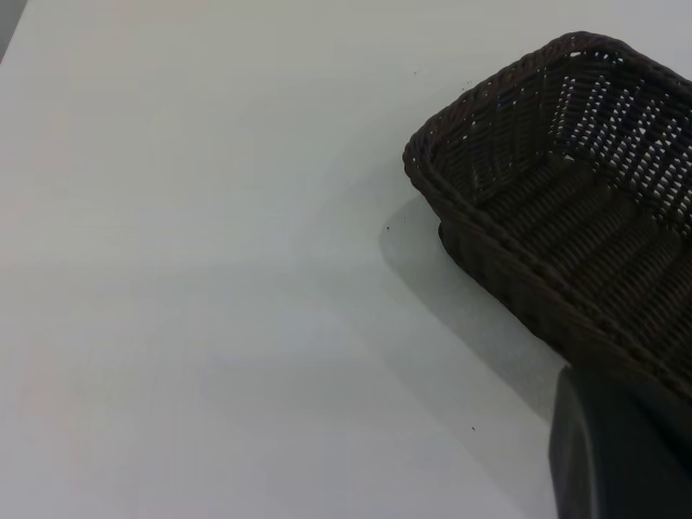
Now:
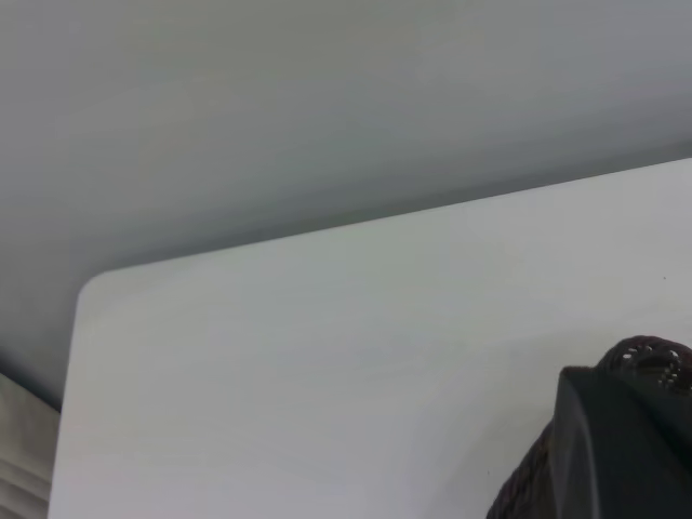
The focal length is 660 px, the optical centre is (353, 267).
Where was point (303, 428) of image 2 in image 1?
[242, 108]
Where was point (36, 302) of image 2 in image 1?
out of view
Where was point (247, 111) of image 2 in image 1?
out of view
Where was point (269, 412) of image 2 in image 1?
[211, 91]
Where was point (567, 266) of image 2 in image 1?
[524, 27]
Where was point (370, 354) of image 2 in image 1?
[320, 63]
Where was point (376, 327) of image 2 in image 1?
[331, 44]
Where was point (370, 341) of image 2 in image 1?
[323, 53]
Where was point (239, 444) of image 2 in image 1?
[176, 110]
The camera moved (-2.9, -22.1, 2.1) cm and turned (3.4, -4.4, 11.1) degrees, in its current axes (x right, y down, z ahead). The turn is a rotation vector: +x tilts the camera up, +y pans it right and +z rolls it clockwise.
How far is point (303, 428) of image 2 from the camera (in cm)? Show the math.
In image 1: (242, 108)
Lens distortion: small
With the camera's turn undone = (242, 108) rotated by (-3.4, 4.4, -11.1) degrees = (270, 169)
Parallax in y = 169 - 428 = -259 px
Pixels from centre = 169 - 267 = -98 px
Depth = (focal length * move down - pixels from centre * move ahead) / parallax = (660 * (-22.1) - (-98) * 2.1) / (-259) = (-14586 - (-205.8)) / (-259) = -14380.2 / (-259) = 55.5 cm
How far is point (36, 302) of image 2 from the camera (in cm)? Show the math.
In image 1: out of view, so can't triangulate
Depth ≈ 78.0 cm
